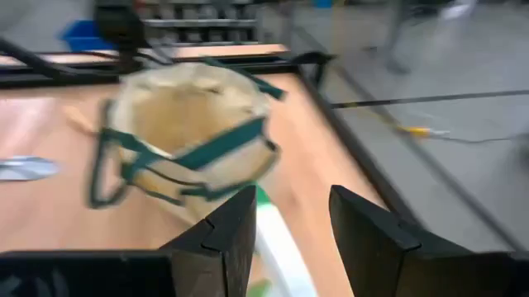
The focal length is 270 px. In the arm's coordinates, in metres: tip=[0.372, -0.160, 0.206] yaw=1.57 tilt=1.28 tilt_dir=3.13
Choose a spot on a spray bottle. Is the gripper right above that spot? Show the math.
Spray bottle: pixel (277, 239)
Spot straight below the gripper: (281, 261)
Error right in the picture ≈ -0.002 m
Error up in the picture ≈ 0.010 m
Picture right, in the arm's axes = (cos(yaw), sin(yaw)) = (cos(1.57), sin(1.57)) = (0.001, 1.000)
Picture up, in the arm's axes = (-sin(yaw), cos(yaw)) = (-1.000, 0.001)
Move = error right × picture right + error up × picture up = -0.002 × (0.001, 1.000) + 0.010 × (-1.000, 0.001) = (-0.010, -0.002) m
Target = tip + move = (0.372, -0.160) + (-0.010, -0.002) = (0.362, -0.162) m
Length of the move = √((-0.010)² + (-0.002)²) = 0.010 m
Lined up (within 0.02 m)? 0.010 < 0.02, so yes
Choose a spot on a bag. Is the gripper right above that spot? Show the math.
Bag: pixel (190, 131)
Spot straight below the gripper: (281, 261)
Error right in the picture ≈ -0.112 m
Error up in the picture ≈ 0.243 m
Picture right, in the arm's axes = (cos(yaw), sin(yaw)) = (cos(1.57), sin(1.57)) = (0.001, 1.000)
Picture up, in the arm's axes = (-sin(yaw), cos(yaw)) = (-1.000, 0.001)
Move = error right × picture right + error up × picture up = -0.112 × (0.001, 1.000) + 0.243 × (-1.000, 0.001) = (-0.243, -0.112) m
Target = tip + move = (0.372, -0.160) + (-0.243, -0.112) = (0.129, -0.272) m
Length of the move = √((-0.243)² + (-0.112)²) = 0.268 m
Lined up (within 0.02 m)? 0.268 ≥ 0.02, so no
